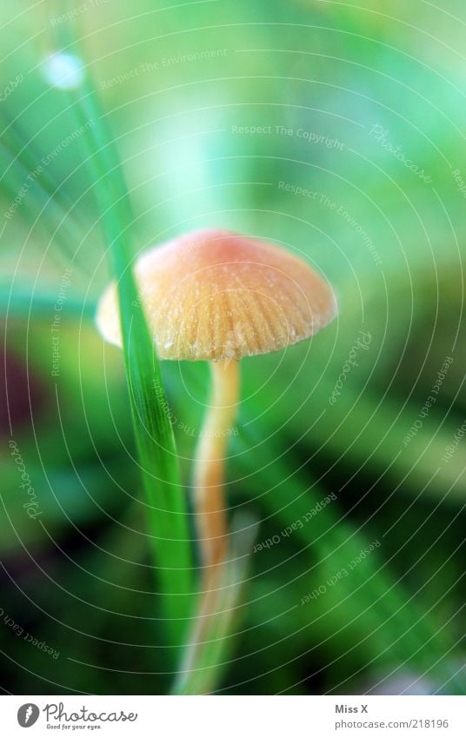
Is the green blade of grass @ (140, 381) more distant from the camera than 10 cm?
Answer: nope
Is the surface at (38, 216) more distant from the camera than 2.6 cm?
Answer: yep
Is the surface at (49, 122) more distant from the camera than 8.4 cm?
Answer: nope
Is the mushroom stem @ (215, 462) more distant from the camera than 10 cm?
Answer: nope
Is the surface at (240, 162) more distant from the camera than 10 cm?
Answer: nope
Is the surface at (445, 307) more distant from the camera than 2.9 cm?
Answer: yep
